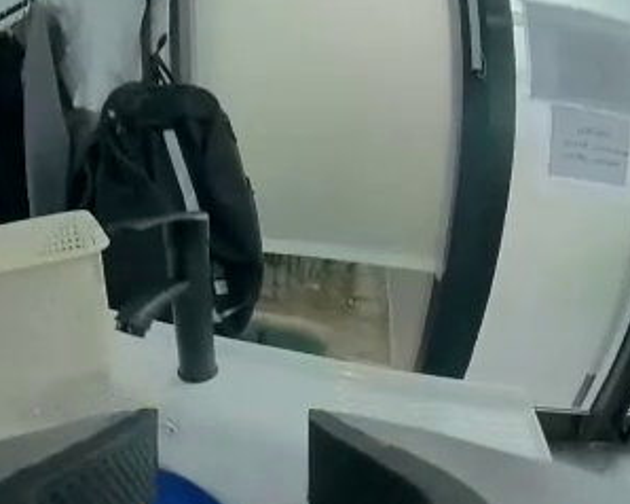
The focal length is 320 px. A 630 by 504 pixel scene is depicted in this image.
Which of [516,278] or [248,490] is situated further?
[516,278]

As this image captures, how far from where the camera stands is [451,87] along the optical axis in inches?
35.68

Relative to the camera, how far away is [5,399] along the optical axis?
0.20 meters

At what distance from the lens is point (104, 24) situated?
53.5 centimetres

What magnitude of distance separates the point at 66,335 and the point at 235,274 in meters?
0.37

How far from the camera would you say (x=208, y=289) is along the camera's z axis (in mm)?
293

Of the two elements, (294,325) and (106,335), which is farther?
(294,325)

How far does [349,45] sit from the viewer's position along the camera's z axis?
91.9 cm

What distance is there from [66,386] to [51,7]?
0.96m

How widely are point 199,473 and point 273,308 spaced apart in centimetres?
104.4

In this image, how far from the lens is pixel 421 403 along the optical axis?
30.5 cm

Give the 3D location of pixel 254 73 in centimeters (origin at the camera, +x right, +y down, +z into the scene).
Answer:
(-17.9, -60.6, 98.6)

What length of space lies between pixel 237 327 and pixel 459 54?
97.0 centimetres

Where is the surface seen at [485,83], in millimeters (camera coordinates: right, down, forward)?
(501, -467, 844)

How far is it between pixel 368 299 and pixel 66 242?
101.1 cm

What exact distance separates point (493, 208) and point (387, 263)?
37.2 centimetres

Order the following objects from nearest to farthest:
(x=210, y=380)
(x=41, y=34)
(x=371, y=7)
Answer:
(x=210, y=380) < (x=41, y=34) < (x=371, y=7)

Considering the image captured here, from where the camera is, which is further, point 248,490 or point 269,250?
point 269,250

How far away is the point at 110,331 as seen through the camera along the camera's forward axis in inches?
10.94

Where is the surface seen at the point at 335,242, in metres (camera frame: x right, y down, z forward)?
(0.070, -0.033, 1.115)

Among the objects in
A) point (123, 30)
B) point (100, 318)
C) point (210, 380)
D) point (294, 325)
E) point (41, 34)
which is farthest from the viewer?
point (294, 325)

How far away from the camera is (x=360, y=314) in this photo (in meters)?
1.25

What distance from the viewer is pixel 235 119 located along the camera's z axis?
1043mm
